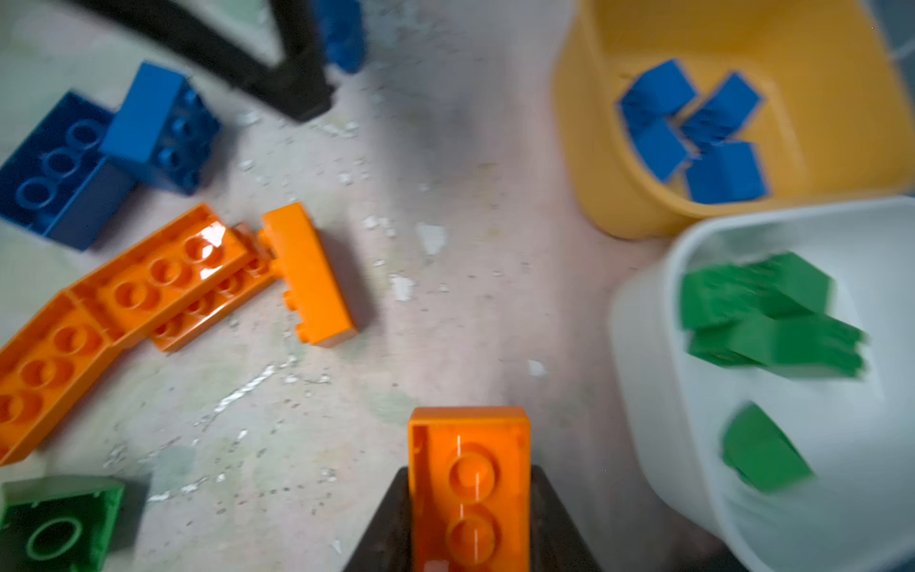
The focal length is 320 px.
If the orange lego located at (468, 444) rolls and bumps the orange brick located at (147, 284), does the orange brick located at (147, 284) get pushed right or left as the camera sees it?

left

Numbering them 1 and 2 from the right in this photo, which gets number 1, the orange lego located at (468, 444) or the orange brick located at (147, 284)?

the orange lego

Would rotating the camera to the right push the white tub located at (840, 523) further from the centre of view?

no

